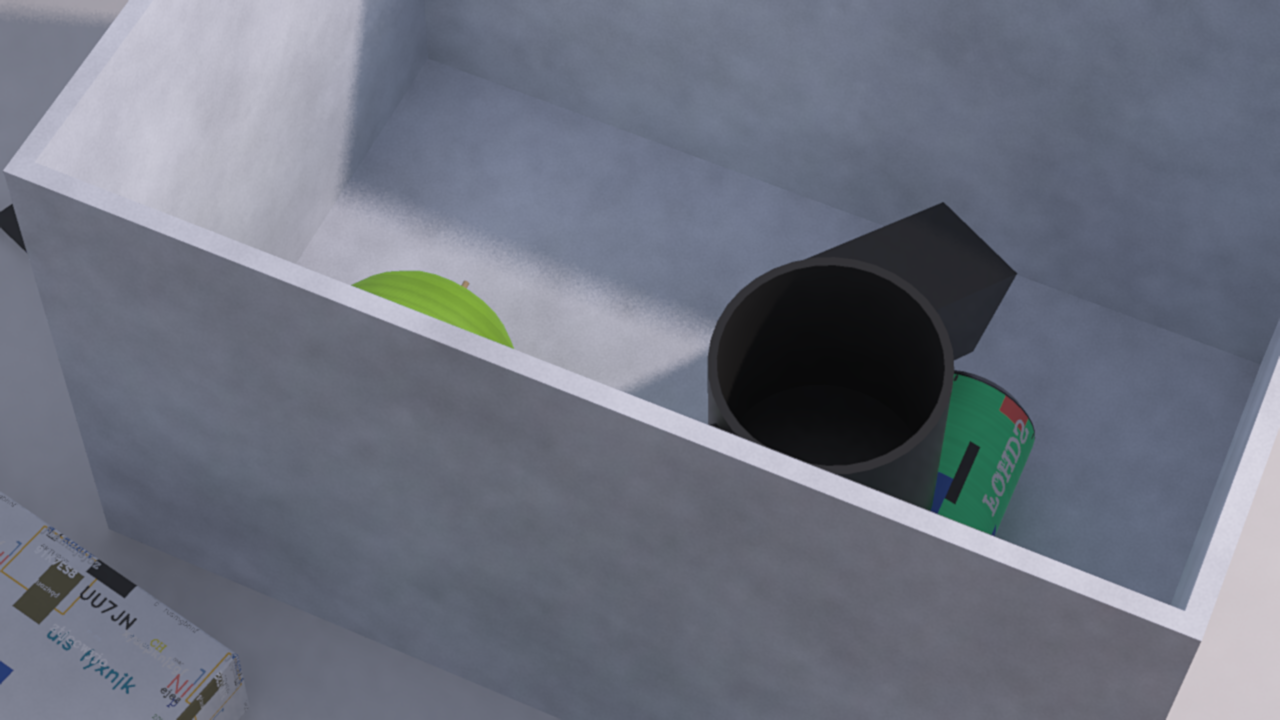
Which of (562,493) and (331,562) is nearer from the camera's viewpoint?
(562,493)

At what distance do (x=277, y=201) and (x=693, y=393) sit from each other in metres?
0.176

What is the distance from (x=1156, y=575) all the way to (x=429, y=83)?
1.194 feet

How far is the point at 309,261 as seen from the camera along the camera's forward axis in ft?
3.392

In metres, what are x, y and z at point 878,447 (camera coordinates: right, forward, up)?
(0.084, 0.907, -0.031)

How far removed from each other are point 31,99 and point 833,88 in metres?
0.339

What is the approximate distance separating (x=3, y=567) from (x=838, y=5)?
0.364 meters

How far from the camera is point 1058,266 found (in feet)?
3.359

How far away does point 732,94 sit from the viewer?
102.5 centimetres

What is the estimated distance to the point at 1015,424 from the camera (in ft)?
3.106

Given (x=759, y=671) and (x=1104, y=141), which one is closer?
(x=759, y=671)

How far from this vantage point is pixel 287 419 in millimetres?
834

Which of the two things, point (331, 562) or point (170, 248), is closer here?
point (170, 248)

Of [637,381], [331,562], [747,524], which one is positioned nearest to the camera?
[747,524]

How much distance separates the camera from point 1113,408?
3.299ft

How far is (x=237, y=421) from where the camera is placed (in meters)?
0.851

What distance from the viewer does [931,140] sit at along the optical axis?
0.996m

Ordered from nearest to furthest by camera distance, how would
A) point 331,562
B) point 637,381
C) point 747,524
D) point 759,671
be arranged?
point 747,524 → point 759,671 → point 331,562 → point 637,381

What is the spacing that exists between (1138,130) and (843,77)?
0.116 metres

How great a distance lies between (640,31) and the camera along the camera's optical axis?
40.11 inches

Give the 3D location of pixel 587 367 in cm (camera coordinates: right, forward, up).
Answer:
(-2.1, 101.0, -0.3)

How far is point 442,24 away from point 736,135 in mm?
132

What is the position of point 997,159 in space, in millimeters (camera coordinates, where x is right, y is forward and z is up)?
(137, 988, 77)
